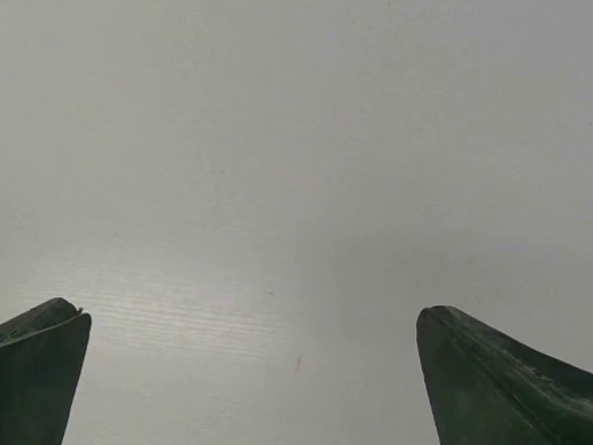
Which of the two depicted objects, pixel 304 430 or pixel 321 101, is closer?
pixel 304 430

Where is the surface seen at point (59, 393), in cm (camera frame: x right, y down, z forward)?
(-5.4, 3.9, 12.8)

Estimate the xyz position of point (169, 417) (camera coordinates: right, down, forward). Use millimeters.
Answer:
(-109, 166, 482)

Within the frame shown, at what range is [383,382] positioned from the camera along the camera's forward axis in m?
0.495

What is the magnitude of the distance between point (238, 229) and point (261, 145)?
0.284 feet

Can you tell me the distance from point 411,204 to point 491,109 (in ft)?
0.419

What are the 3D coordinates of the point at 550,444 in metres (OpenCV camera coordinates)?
(0.037, 0.032, 0.085)

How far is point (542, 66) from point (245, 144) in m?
0.304

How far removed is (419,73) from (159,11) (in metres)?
0.273

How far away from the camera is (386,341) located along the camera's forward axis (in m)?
0.505

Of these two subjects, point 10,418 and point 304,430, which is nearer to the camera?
point 10,418

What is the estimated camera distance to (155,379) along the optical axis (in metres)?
0.490

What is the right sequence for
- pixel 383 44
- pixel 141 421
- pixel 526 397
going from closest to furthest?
pixel 526 397 → pixel 141 421 → pixel 383 44

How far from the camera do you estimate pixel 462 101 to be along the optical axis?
0.574 m

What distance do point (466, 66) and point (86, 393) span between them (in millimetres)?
472

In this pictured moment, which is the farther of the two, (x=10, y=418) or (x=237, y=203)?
(x=237, y=203)

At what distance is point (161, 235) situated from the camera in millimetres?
528

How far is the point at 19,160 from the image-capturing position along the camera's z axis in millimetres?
546

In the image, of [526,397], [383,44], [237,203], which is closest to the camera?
[526,397]

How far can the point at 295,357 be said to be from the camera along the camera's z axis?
49.9cm

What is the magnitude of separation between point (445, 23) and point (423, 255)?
24.4cm

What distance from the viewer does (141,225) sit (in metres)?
0.530

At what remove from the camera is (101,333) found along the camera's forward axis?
500 millimetres
